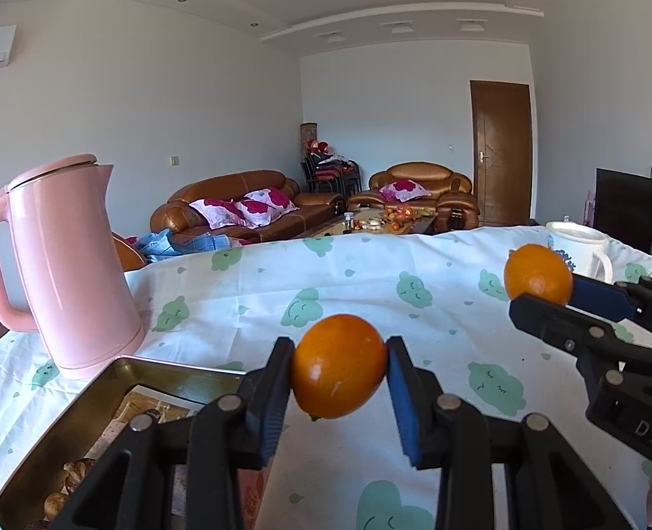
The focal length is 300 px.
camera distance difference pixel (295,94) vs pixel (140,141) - 6.7 feet
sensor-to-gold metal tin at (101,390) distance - 0.6 feet
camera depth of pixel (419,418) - 0.2 feet
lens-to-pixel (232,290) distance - 1.2 feet
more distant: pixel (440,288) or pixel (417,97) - pixel (417,97)
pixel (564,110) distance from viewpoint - 7.2 feet
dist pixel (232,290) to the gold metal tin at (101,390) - 0.7 feet
